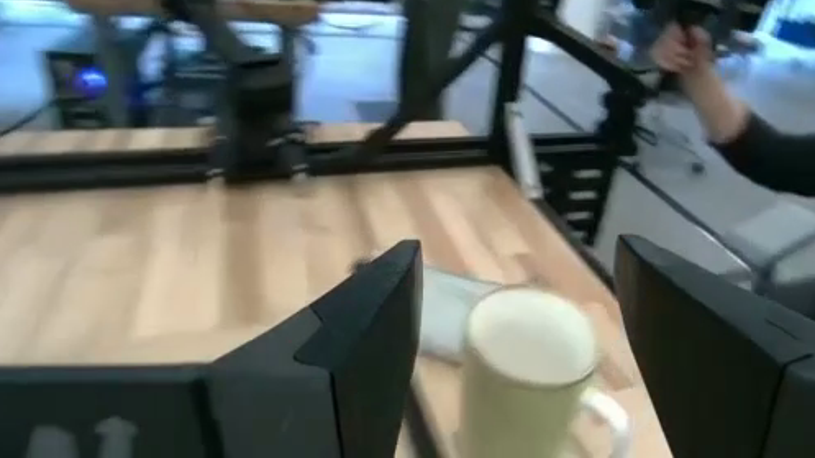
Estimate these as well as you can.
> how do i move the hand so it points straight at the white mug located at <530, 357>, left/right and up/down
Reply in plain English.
Adjust 30mm to the right and 179mm down.
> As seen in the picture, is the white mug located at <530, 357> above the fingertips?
No.
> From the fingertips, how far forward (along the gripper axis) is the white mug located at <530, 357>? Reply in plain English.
188mm in the pointing direction.
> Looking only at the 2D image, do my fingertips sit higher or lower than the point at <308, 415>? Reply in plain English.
The fingertips are higher in the 2D image.
